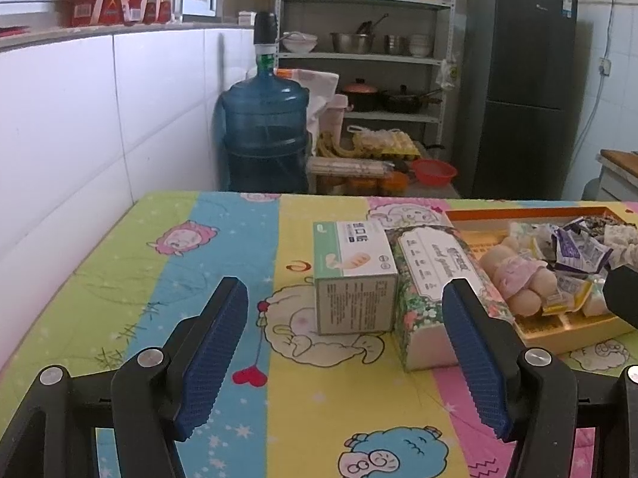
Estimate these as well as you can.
Can you estimate how wide the box at column 356, row 275 actually is?
Answer: 0.064 m.
what is distance of the box at column 356, row 275 to the camera
Answer: 0.281 m.
